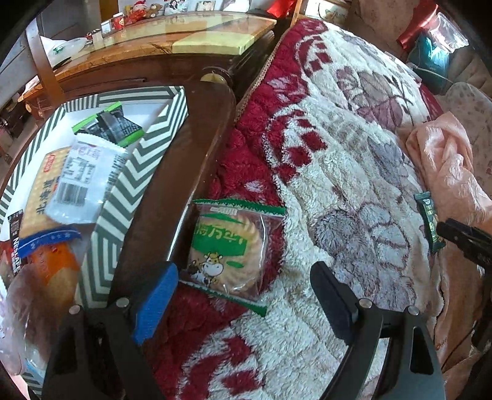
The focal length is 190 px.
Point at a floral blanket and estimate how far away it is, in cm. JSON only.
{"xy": [313, 146], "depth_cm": 18.7}
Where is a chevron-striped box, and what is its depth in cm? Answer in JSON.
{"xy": [147, 111], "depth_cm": 16.7}
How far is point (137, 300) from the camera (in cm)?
6.8
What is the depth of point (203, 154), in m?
0.160
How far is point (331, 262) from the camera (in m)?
0.133
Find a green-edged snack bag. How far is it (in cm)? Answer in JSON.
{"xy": [226, 260], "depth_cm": 10.9}
